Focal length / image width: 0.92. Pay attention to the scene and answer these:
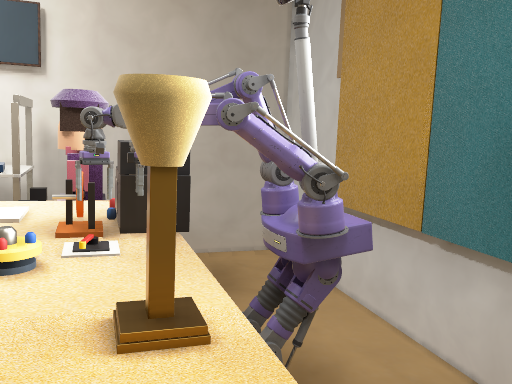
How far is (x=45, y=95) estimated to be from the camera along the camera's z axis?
376.6cm

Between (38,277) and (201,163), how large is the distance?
3064 mm

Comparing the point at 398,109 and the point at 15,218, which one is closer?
the point at 15,218

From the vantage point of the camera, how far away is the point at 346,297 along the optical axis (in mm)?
3341

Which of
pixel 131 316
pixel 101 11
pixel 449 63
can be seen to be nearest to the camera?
pixel 131 316

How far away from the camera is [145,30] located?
155.23 inches

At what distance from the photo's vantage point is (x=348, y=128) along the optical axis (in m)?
3.20

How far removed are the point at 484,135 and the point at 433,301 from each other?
954 millimetres

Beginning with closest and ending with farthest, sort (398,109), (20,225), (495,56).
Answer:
(20,225) < (495,56) < (398,109)

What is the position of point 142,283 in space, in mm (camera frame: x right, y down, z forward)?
(-292, 235, 1215)

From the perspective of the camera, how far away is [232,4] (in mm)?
4147

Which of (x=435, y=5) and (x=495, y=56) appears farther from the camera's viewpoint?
(x=435, y=5)

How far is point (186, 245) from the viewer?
162.6 cm

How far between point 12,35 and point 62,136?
4.351 ft

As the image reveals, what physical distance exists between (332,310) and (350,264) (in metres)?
0.41

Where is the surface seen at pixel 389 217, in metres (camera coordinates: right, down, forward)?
(0.779, 0.149, 2.754)

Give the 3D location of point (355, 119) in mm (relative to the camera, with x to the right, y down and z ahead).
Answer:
(656, -478, 3111)

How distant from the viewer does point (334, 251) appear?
154.2cm

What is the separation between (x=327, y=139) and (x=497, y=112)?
1736 mm

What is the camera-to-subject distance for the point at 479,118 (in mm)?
2099

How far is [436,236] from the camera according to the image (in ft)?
7.75

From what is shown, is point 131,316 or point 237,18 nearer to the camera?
point 131,316

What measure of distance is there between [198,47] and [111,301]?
338.0 centimetres
